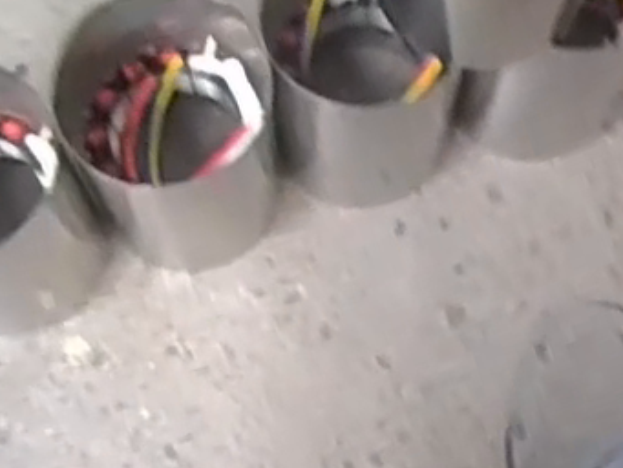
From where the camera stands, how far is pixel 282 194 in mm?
785

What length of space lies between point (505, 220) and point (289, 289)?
15.2 cm

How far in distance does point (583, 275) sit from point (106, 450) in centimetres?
33.3

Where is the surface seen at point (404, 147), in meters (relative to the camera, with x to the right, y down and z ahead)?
(0.060, -0.055, 0.753)

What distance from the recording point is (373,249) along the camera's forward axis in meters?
0.776

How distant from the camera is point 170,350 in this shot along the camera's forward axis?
0.750m

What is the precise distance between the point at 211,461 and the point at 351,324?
12.8 centimetres

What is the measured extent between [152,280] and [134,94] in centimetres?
12.4

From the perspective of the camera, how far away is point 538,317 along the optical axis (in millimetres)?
754

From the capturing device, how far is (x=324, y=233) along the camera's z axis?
77.9cm

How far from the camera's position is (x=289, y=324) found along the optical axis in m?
0.757

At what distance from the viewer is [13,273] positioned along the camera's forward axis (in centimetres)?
73.2

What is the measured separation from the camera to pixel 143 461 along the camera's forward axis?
2.403 ft

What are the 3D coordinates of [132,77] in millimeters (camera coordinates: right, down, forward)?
(-111, -95, 723)

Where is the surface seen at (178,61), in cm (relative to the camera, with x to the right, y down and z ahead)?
(-8.1, -10.4, 71.4)

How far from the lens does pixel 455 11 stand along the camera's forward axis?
627 millimetres
